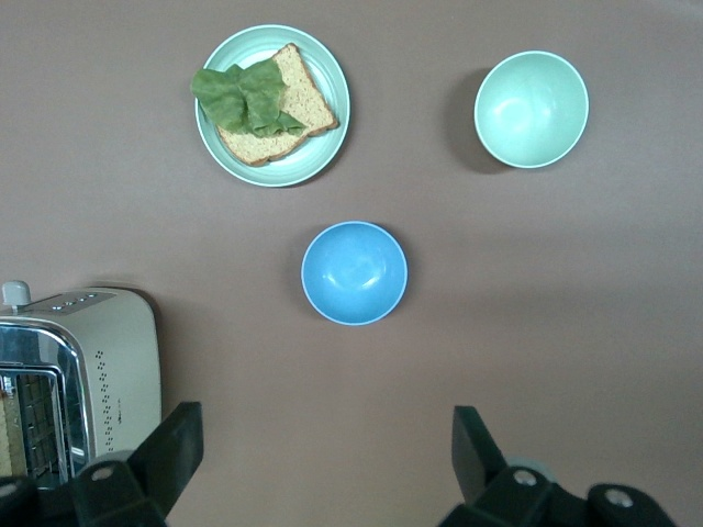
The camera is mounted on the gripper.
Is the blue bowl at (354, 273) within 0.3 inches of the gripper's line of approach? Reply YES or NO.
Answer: NO.
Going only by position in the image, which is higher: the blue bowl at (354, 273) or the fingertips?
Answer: The blue bowl at (354, 273).
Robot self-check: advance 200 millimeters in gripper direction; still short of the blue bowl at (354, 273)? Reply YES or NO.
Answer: YES.
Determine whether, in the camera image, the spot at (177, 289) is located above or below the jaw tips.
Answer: Above.
